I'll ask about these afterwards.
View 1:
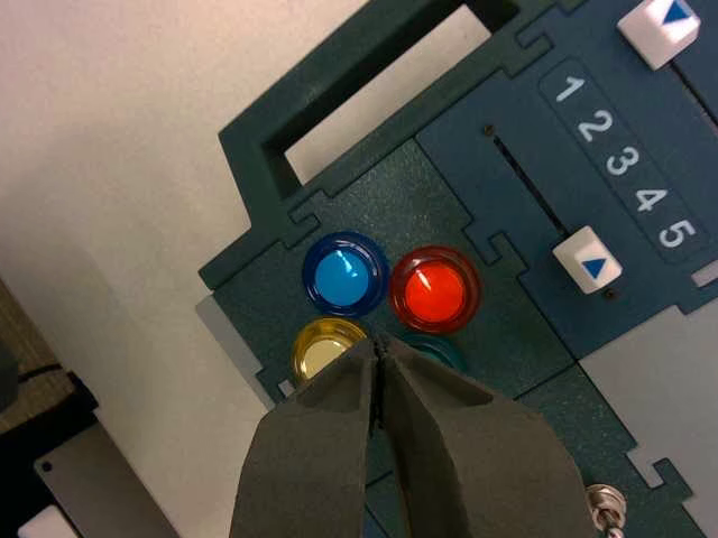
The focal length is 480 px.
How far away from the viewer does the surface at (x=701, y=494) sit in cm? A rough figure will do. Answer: 17 centimeters
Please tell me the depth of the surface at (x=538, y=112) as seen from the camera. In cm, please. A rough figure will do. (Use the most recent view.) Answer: 16 centimeters
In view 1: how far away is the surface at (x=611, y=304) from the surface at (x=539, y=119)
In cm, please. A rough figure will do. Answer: 7 centimeters
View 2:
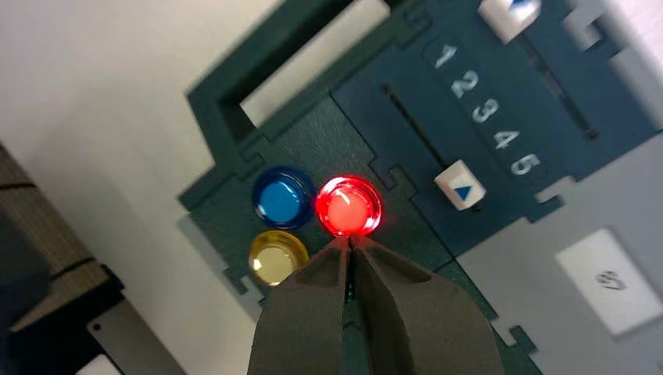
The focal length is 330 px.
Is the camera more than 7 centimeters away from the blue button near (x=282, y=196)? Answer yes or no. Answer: yes
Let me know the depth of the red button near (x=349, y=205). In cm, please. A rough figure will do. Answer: 16 centimeters
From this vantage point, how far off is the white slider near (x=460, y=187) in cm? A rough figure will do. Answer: 14 centimeters
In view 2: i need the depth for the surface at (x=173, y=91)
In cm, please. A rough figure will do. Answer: 26 centimeters
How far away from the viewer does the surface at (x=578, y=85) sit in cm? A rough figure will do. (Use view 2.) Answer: 14 centimeters
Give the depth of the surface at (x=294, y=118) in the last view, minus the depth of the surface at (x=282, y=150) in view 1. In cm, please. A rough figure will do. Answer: -4 centimeters
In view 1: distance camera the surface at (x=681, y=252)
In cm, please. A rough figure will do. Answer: 16 centimeters
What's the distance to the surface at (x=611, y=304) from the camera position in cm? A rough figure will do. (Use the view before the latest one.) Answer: 17 centimeters
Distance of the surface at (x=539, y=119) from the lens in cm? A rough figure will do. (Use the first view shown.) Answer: 16 centimeters
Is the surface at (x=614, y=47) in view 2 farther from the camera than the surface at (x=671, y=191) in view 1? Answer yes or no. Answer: no
